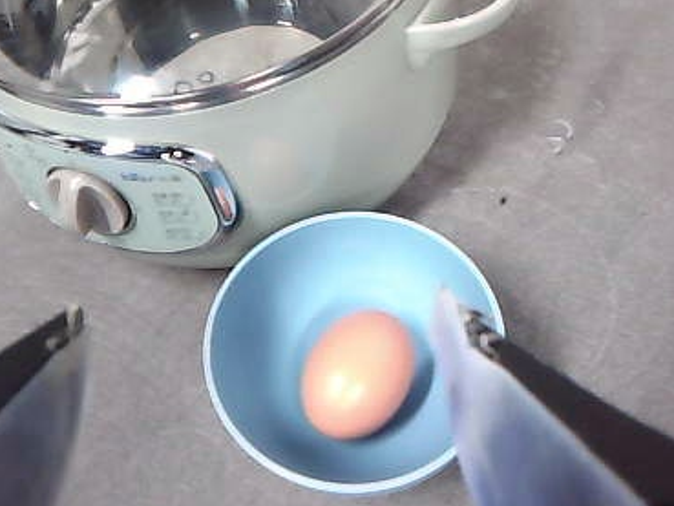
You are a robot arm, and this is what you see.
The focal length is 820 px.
If the gripper were to line up with the bowl at pixel column 324, row 267, would it shift left or right? Answer in a sentence.
From the hand's current position, the bowl at pixel column 324, row 267 is to the right.

My fingers vs the egg at pixel column 360, row 364: how far apart, left to right? Answer in a sentence.
Measured left/right from the fingertips, the egg at pixel column 360, row 364 sits 3.8 centimetres to the right.

Please report the left/right offset of the lid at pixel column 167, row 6 from the gripper. Answer in a sentence.
The side-to-side move that centers the gripper on the lid is 5.8 centimetres to the left.

